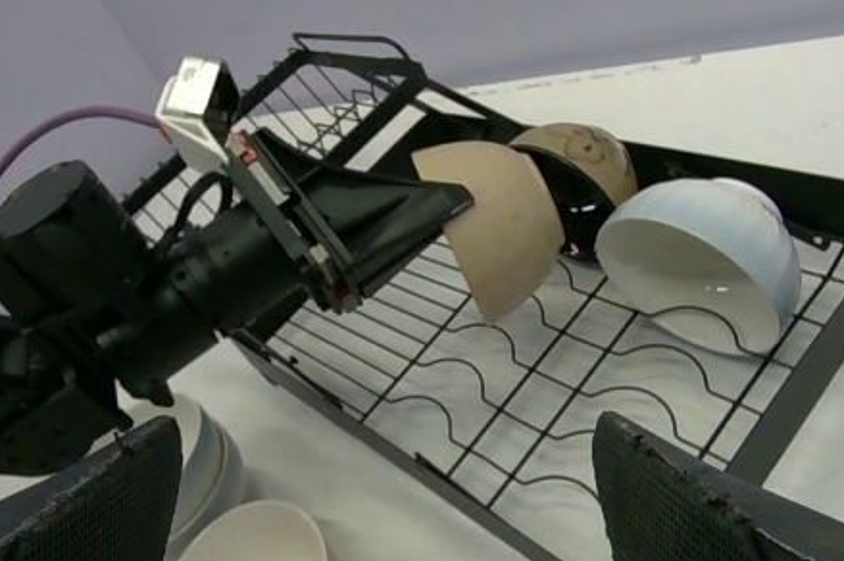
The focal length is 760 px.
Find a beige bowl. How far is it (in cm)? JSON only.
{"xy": [504, 241], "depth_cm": 40.8}
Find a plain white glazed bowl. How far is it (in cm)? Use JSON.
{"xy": [727, 235], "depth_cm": 39.4}
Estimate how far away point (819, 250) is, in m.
0.48
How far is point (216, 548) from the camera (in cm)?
48.6
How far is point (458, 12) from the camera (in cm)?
78.1
